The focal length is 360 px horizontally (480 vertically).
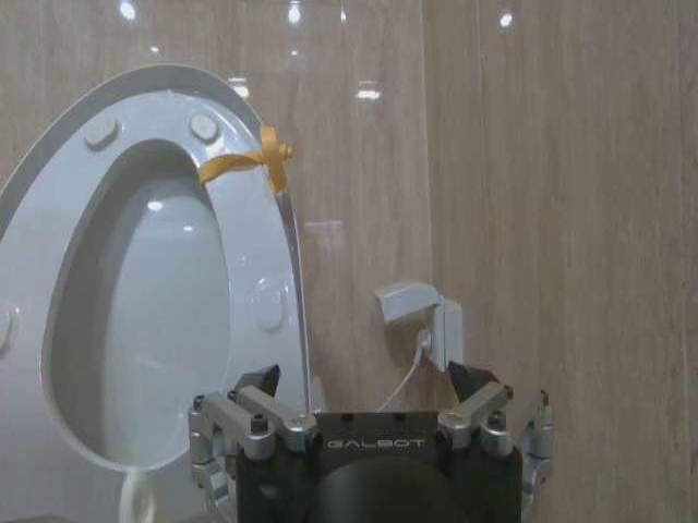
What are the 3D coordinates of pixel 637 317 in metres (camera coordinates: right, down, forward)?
(0.242, 0.033, 0.295)

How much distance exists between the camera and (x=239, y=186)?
0.441 m

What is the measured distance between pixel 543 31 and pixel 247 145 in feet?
1.235

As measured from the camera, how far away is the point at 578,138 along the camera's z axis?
1.180 feet

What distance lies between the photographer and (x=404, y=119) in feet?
2.522

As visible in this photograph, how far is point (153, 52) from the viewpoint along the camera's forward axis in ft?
2.380

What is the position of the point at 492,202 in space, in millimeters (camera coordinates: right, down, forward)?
(213, -73, 532)

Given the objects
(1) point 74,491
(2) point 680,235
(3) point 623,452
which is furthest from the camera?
(1) point 74,491

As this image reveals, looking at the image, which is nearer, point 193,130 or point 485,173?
point 193,130

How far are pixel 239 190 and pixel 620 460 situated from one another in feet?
1.479

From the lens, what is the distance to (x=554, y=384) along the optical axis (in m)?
0.397

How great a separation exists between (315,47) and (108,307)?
1.834 feet

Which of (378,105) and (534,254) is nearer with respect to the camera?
(534,254)

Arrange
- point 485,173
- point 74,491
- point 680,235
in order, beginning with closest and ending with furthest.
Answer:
1. point 680,235
2. point 74,491
3. point 485,173

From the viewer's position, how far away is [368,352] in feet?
2.376

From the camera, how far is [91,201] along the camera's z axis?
1.429ft

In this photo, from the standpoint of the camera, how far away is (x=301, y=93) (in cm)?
75.5

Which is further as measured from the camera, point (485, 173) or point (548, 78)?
point (485, 173)

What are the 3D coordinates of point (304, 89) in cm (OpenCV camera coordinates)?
(-10.1, -28.5, 75.6)

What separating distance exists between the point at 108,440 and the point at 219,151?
0.966 ft

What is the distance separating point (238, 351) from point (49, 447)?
0.698 ft

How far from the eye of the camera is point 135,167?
463mm

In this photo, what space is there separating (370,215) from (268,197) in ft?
1.101
